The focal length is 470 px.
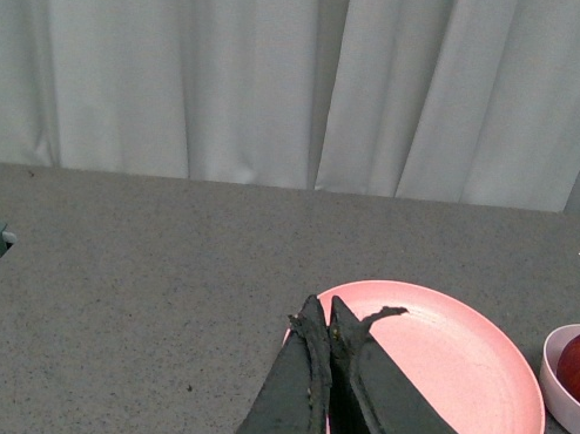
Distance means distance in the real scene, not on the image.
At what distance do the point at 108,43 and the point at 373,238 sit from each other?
444mm

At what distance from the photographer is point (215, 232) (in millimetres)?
613

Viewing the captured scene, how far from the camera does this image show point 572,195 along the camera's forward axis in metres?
0.753

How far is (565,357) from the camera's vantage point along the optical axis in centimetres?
41.3

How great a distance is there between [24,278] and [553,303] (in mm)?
611

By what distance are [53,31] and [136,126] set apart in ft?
0.530

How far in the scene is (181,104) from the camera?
2.199 feet

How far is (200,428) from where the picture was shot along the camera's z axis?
1.230 feet

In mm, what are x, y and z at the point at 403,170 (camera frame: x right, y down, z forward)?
(170, -70, 715)

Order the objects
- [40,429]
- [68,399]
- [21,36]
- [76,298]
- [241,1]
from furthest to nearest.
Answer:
[21,36] → [241,1] → [76,298] → [68,399] → [40,429]

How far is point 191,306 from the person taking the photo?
492 mm

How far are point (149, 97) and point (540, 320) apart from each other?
57.5 cm

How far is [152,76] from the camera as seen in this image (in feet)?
2.125

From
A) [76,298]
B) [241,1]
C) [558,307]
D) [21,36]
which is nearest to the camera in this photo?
[76,298]

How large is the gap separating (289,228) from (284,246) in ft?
0.140

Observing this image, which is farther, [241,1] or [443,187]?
[443,187]

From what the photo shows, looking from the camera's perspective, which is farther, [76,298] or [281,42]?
[281,42]

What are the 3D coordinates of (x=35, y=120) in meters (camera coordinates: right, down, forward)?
(-0.391, -0.149, 0.706)

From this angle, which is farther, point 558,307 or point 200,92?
point 200,92

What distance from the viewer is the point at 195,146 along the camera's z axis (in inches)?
27.93

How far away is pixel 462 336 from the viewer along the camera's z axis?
1.560 feet

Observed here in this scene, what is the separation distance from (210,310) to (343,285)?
142mm

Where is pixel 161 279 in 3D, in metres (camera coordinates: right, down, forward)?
(-0.146, 0.071, 0.525)
